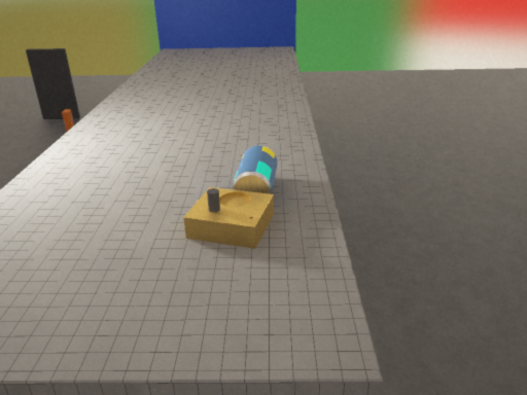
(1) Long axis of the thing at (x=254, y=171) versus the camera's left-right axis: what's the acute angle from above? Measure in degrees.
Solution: 84°
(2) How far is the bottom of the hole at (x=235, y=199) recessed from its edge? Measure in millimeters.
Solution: 6 mm
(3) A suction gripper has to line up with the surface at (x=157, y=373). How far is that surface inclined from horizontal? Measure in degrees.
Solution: 0°
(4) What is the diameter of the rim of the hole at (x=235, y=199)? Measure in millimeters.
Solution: 50 mm
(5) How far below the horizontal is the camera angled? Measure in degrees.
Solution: 28°
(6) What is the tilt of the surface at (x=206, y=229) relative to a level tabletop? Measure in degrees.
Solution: 90°
